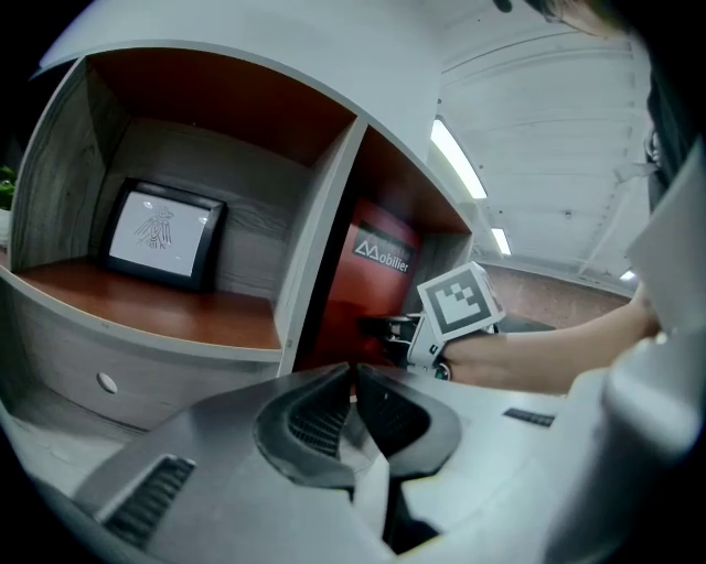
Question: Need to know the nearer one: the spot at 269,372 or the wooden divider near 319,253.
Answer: the wooden divider near 319,253

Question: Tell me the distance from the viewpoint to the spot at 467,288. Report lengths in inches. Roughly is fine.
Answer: Looks like 6 inches.

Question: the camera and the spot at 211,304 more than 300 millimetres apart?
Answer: No

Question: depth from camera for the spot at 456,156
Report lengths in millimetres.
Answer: Around 1189 millimetres.

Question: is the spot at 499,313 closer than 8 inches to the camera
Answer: Yes

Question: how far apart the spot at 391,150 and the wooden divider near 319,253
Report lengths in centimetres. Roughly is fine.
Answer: It comes to 13 centimetres.

